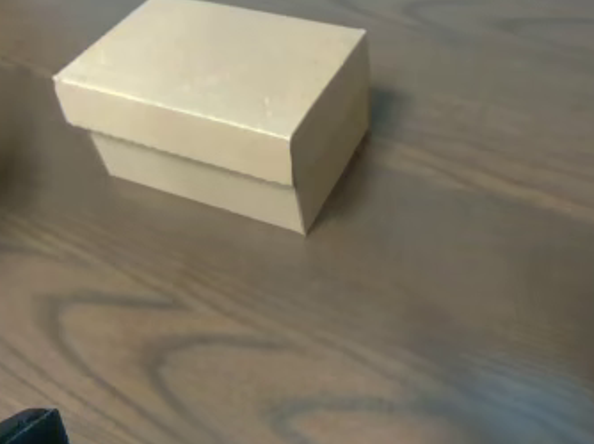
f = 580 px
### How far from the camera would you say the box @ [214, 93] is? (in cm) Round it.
40 centimetres

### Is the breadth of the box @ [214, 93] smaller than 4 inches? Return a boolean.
False

